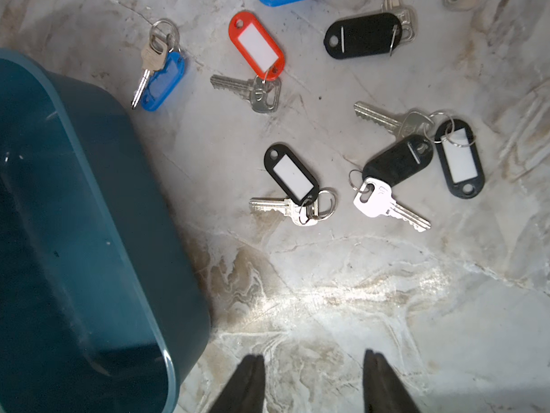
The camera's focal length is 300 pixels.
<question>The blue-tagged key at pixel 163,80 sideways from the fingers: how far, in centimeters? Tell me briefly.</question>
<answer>From here, 11.3 cm left.</answer>
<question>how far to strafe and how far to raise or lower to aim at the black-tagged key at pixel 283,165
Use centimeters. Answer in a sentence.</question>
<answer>Jog 2.4 cm left and 1.1 cm up.</answer>
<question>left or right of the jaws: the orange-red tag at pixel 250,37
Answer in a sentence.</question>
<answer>I'd say left.</answer>
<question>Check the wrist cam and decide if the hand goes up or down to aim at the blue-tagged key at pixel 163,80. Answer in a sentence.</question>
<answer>Head up to aim at the blue-tagged key at pixel 163,80.</answer>
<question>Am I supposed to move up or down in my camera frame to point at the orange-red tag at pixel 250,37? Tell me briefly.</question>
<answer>Up in the wrist-cam view.</answer>
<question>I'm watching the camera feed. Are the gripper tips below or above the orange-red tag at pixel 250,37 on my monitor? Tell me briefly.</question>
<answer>The gripper tips appear below the orange-red tag at pixel 250,37 in the image.</answer>
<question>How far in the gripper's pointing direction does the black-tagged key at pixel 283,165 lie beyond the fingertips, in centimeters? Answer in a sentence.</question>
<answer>The black-tagged key at pixel 283,165 is 13.8 cm ahead.</answer>
